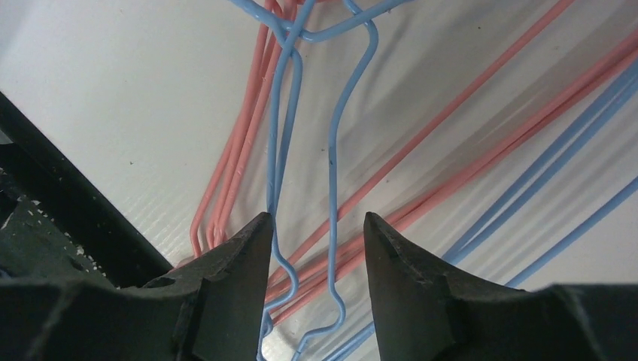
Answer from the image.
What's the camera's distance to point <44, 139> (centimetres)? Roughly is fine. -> 22 cm
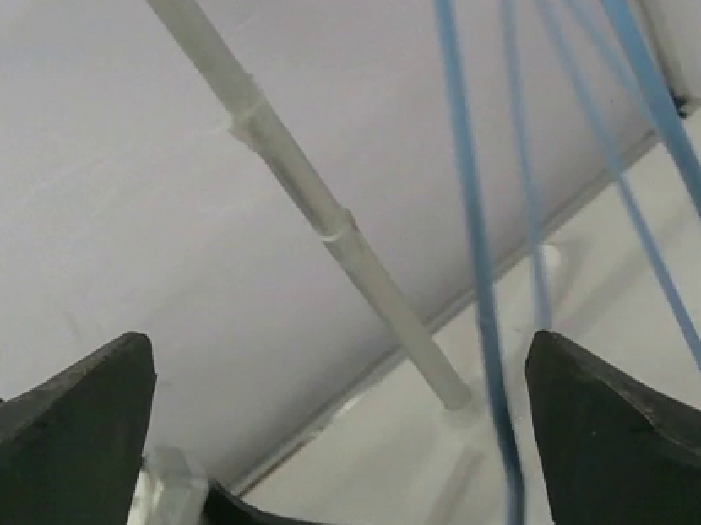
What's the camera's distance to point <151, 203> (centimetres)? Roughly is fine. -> 63 cm
